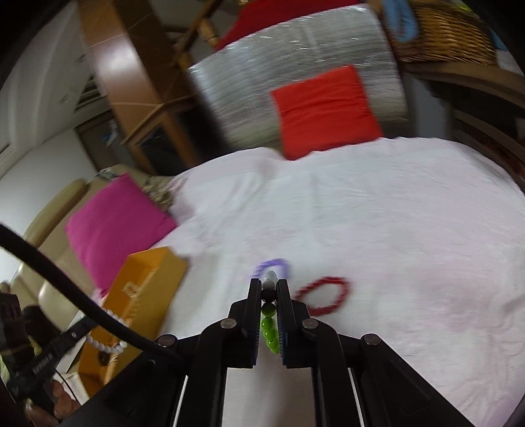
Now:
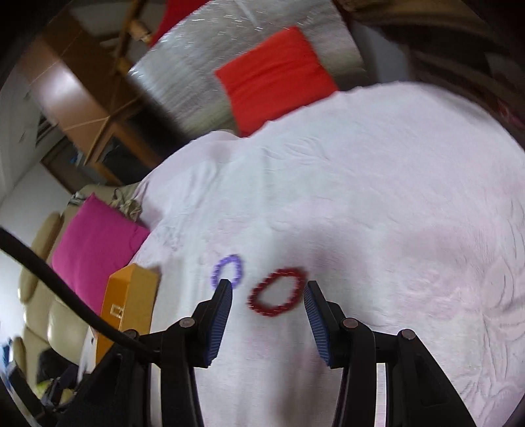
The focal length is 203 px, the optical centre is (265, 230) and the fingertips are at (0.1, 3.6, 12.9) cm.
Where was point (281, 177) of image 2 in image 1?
[328, 201]
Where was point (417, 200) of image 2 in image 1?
[443, 238]
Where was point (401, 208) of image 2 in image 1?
[430, 243]
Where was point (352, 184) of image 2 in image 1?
[391, 218]
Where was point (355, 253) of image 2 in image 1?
[392, 272]
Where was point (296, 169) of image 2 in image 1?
[342, 197]
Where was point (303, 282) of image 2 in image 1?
[346, 290]
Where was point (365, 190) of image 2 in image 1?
[401, 224]
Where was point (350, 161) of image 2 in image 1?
[391, 199]
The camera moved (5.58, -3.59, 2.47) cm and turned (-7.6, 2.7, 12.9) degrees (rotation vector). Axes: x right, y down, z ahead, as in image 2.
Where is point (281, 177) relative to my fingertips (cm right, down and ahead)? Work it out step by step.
In image 1: (328, 201)
Lens distortion: too large to triangulate
Estimated depth ≈ 34.1 cm
Right of the camera ≈ 2.7 cm
Down from the camera ≈ -9.3 cm
Offset = (right, down, depth) - fingertips = (2.7, -9.3, 34.1) - (0.1, 3.6, 12.9) = (2.6, -12.9, 21.2) cm
Would closing now pinch that exact spot? no
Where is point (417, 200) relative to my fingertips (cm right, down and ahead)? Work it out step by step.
In image 1: (443, 238)
Lens distortion: too large to triangulate
Estimated depth ≈ 18.5 cm
Right of the camera ≈ 17.7 cm
Down from the camera ≈ -3.6 cm
Offset = (right, down, depth) - fingertips = (17.7, -3.6, 18.5) - (0.1, 3.6, 12.9) = (17.6, -7.2, 5.6) cm
Would closing now pinch that exact spot? no
